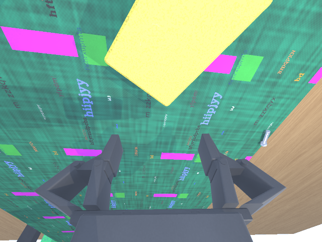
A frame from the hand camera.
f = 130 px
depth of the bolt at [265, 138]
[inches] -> It's 8 in away.
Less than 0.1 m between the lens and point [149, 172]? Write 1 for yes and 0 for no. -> 0
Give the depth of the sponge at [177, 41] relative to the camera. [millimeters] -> The camera is 90 mm from the sponge at [177, 41].
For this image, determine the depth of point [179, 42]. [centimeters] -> Looks like 9 cm.
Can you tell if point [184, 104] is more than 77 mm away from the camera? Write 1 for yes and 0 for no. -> 1
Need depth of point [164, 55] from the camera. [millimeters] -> 96 mm, roughly.
